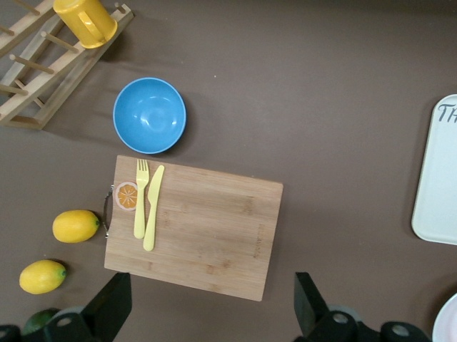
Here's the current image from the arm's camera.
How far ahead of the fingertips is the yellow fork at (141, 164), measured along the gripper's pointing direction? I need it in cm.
Around 38.2 centimetres.
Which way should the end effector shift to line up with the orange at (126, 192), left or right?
Left.
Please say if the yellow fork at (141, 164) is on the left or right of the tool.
Left.
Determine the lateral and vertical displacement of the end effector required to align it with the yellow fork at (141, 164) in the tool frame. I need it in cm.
Left by 16.5 centimetres, up by 4.8 centimetres.
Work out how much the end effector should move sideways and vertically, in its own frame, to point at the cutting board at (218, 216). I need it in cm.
Left by 1.5 centimetres, down by 5.4 centimetres.
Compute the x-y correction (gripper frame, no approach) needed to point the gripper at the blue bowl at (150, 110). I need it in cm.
Left by 14.7 centimetres, up by 15.3 centimetres.
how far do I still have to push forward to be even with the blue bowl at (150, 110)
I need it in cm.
Around 38.6 centimetres.
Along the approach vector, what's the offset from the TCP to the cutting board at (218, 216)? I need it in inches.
Around 14.6 inches.
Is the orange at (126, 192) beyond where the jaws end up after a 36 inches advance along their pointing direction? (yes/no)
No.
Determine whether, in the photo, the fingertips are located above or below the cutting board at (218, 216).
Below.
